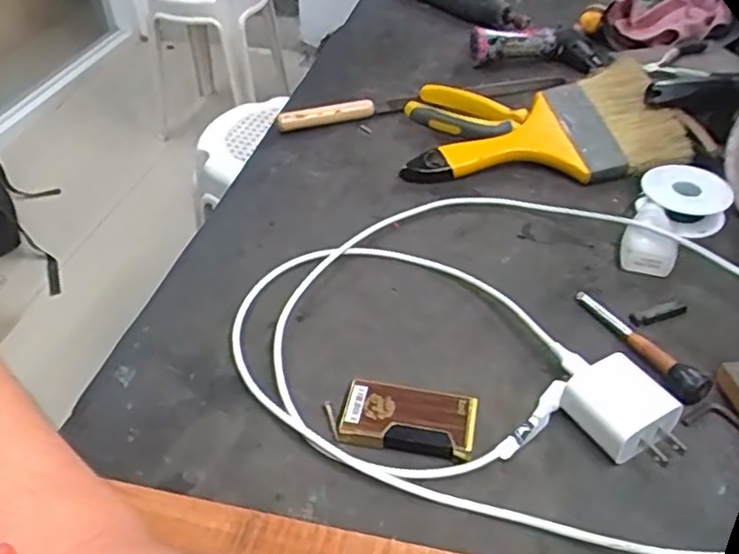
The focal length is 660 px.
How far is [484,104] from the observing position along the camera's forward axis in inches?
23.17

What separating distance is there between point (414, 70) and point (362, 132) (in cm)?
13.4

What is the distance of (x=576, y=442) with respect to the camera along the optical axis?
348mm

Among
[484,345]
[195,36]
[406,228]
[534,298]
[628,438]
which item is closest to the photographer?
[628,438]

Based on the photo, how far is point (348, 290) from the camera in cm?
44.2

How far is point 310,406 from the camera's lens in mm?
365

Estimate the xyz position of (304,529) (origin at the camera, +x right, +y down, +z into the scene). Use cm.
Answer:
(-2.8, 11.0, 28.6)

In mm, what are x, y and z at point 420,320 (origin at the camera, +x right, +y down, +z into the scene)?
(32, 28, 419)

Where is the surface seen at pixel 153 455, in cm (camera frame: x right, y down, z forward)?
(-11.3, 9.4, 34.6)

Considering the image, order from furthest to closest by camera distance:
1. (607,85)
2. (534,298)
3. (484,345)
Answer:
(607,85), (534,298), (484,345)

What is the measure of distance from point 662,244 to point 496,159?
0.505 feet

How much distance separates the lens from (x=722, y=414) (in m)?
0.358

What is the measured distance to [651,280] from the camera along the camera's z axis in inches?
17.72

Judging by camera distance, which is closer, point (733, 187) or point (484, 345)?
point (484, 345)

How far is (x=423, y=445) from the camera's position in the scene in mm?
339

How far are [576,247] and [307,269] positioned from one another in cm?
19.4

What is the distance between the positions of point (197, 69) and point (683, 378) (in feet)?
7.220

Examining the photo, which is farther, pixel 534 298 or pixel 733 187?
pixel 733 187

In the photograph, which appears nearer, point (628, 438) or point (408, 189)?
point (628, 438)

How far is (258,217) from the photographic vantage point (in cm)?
50.8

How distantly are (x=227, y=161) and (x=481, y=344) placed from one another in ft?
2.808

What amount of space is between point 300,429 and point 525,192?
284mm

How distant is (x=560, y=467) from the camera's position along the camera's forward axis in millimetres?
340
